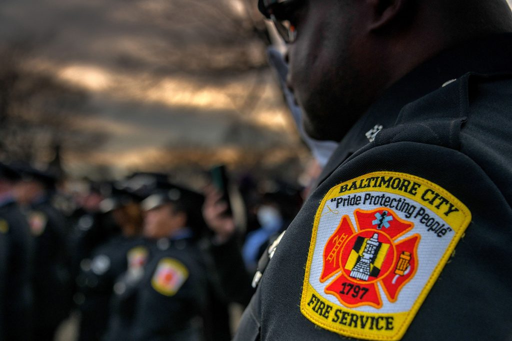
How wide is the red and white emblem patch at (169, 276) from the gripper's point of view (m)? Digits only.
0.11
Compute the real length of the black smartphone. Report lengths in m. Digits only.
0.14
Compute the depth of the black smartphone in camera coordinates. Report lengths in m. Digits only.
1.92
Could you estimate how far the red and white emblem patch at (169, 276) is from the camera (m)? Digits only.
2.09
